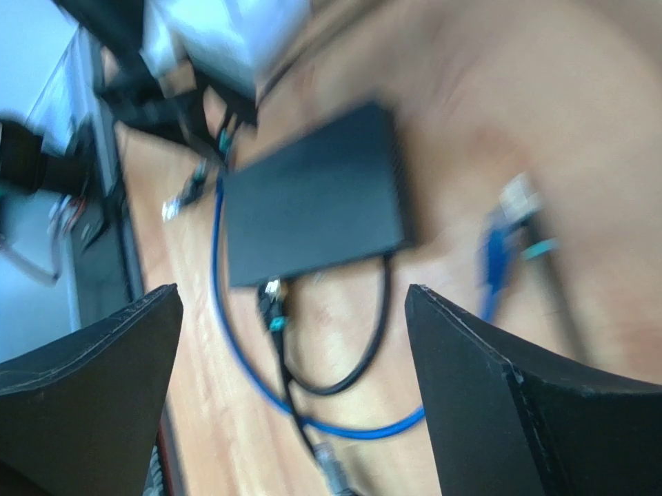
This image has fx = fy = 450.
> Assess if point (378,80) is at a larger distance from the camera than point (509,459).
yes
> Checking: how far is point (23,346) from my camera right now in inches? Tell me briefly.
The distance from the camera to point (23,346) is 25.2 inches.
> Let me check the distance from point (147,353) to point (509,459). In inches, please. Tell me briefly.
Straight-line distance, point (147,353) to point (509,459): 3.4 inches.
> Which of these is closer to the viewer: point (454,136) or point (143,460)? Answer in a sentence.
Of the two, point (454,136) and point (143,460), the one nearest the camera is point (143,460).
> What is the distance between the camera and point (366,193) in inches? Answer in a sentence.
From where the picture was taken, point (366,193) is about 11.5 inches away.
> What's the camera's distance to point (147,353) in inches? Tell me briefly.
The scene depth at point (147,353) is 4.5 inches.
> Find the real distance, not the image one, between point (366,193) and point (454,136). In inches, please. Tell me briefly.
The distance separating point (366,193) and point (454,136) is roughly 2.7 inches.
> Estimate the distance that separates point (23,346) and point (378,80). In inches, please. Answer in a sentence.
Measured point to point, point (23,346) and point (378,80) are 25.7 inches apart.
